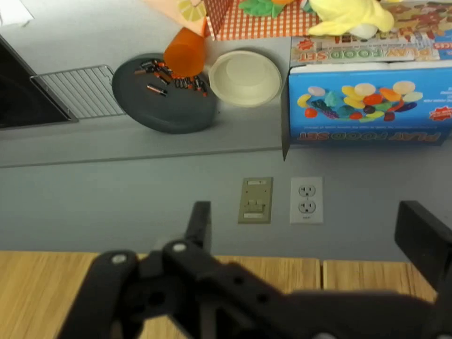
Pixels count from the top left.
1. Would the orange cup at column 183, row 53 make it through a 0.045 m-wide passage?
no
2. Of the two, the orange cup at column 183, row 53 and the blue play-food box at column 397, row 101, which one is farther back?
the orange cup
